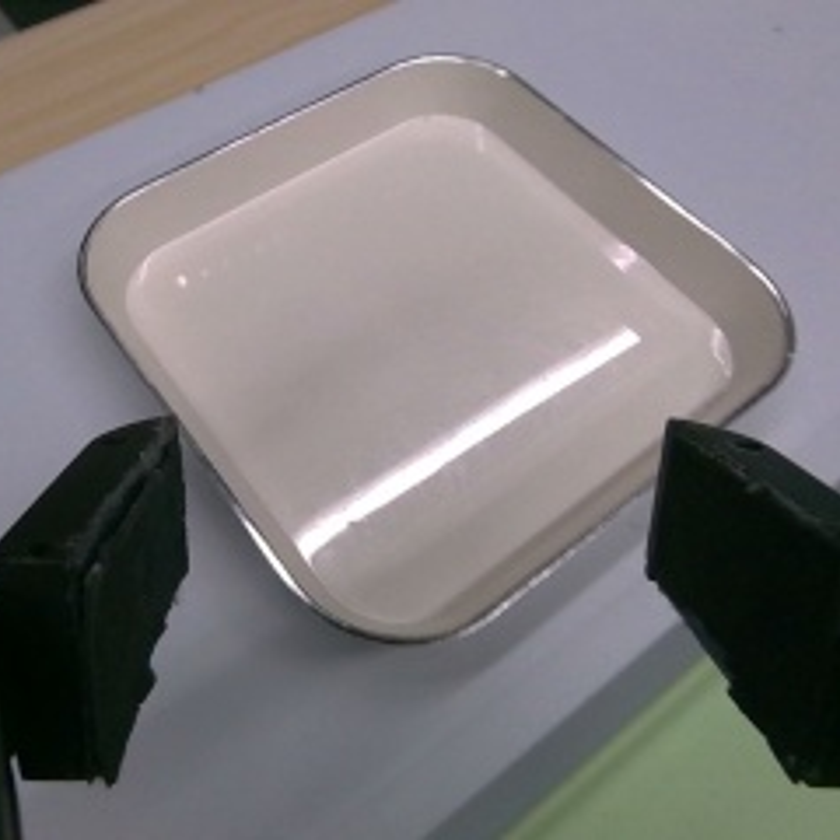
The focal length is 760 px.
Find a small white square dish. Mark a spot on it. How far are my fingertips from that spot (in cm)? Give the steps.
Where the fingertips would meet: pixel (418, 470), depth ≈ 11.4 cm
Small white square dish: pixel (435, 330), depth ≈ 22.2 cm
Forward = object depth - fingertip depth = 22.2 - 11.4 = 10.8 cm
Right of the fingertips ≈ 1.4 cm
Down from the fingertips ≈ -3.4 cm
Distance = √(forward² + right² + down²) = √(10.8² + 1.4² + (-3.4)²) = 11.4 cm
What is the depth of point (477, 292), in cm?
22.9
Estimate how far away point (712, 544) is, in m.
0.087
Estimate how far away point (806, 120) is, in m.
0.265
